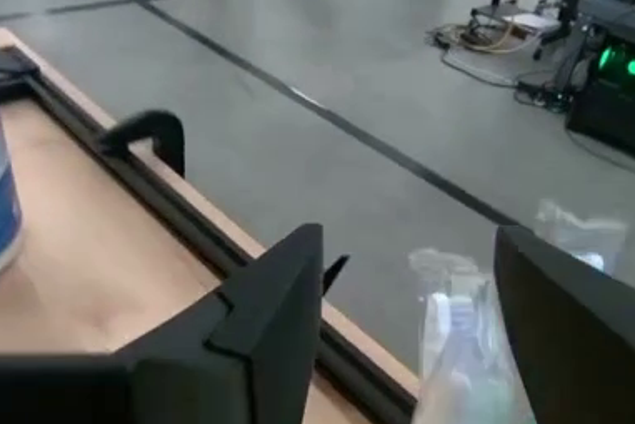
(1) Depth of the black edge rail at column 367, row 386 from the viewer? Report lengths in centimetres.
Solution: around 31.3 cm
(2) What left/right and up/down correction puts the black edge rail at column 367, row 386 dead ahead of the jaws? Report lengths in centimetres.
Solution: left by 0.6 cm, then down by 18.1 cm
